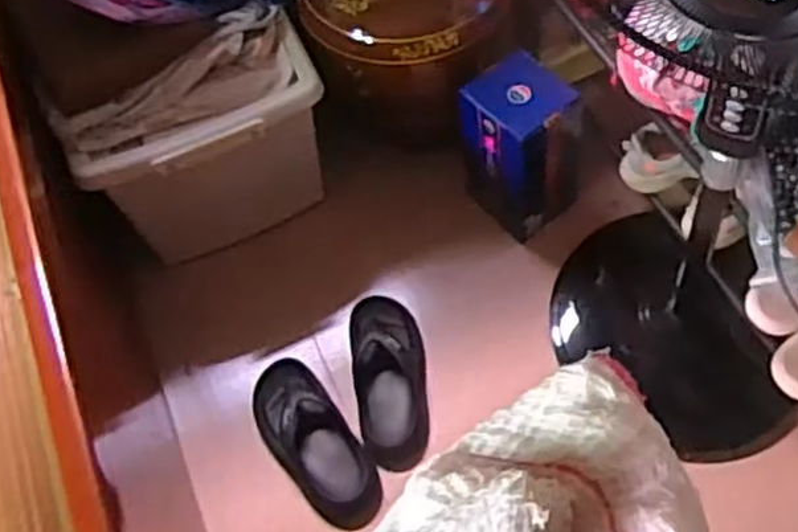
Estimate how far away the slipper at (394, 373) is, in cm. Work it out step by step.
Edges: (383, 296), (398, 473)
Physical size across the view ~ 27.1 cm
Size in pixels = sqrt((398 - 383)**2 + (473 - 296)**2) = 178 px
Focal length ~ 910 px
Distance = focal length * physical size / size in pixels = 910 * 27.1 / 178 = 138.5 cm
